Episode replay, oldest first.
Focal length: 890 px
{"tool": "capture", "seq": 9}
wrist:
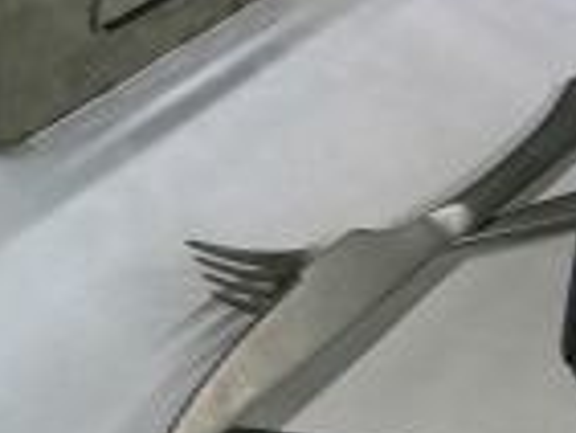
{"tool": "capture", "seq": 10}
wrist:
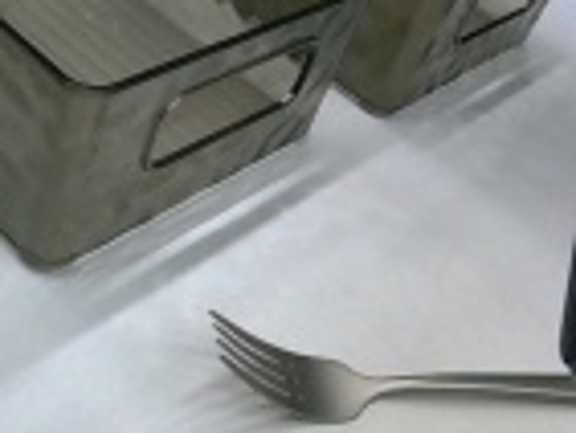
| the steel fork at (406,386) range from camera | 11.6 inches |
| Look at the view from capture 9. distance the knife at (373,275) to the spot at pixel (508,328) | 1.8 inches |
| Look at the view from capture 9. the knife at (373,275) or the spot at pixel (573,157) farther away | the spot at pixel (573,157) |
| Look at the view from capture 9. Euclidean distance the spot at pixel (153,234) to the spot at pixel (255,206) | 1.3 inches |
